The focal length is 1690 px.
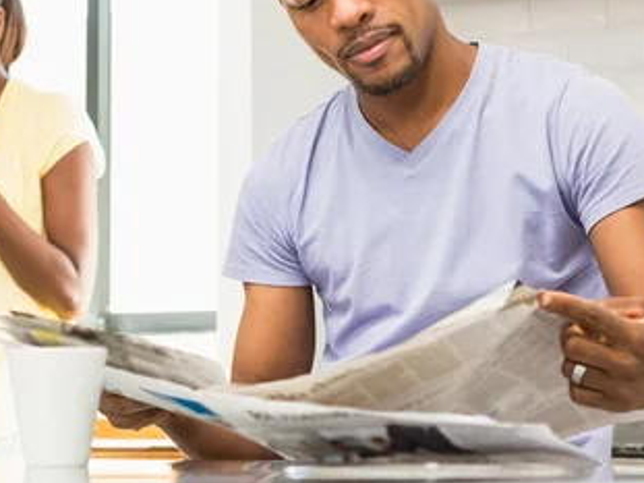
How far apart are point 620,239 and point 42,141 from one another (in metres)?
1.47

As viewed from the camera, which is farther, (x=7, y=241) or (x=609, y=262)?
(x=7, y=241)

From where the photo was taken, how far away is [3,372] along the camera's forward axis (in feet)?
8.89

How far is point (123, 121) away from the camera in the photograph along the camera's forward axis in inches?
187

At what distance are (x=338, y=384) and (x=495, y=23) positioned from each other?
202 centimetres

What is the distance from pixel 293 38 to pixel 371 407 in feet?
5.93

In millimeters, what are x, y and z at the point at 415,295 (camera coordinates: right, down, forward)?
(93, 54, 1692)

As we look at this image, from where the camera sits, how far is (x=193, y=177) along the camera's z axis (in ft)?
15.2

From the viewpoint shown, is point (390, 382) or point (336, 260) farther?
point (336, 260)

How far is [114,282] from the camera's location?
4738 mm

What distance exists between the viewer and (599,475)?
3.18 feet

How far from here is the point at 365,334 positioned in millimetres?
1749

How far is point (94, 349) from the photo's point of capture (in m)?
1.14

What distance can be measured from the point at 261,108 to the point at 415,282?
1.13 meters

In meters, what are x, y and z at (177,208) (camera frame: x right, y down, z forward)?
(-0.40, -0.09, 4.66)

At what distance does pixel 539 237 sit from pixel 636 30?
1.26 metres

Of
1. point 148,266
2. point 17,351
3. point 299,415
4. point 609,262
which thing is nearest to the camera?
point 299,415

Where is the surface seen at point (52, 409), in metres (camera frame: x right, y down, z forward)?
(-0.18, 0.11, 1.14)

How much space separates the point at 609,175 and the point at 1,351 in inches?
54.0

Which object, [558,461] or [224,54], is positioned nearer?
[558,461]

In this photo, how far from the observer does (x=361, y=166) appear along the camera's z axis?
176cm

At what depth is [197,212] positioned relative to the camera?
15.2ft

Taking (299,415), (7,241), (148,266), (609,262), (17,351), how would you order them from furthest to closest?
(148,266) → (7,241) → (609,262) → (17,351) → (299,415)
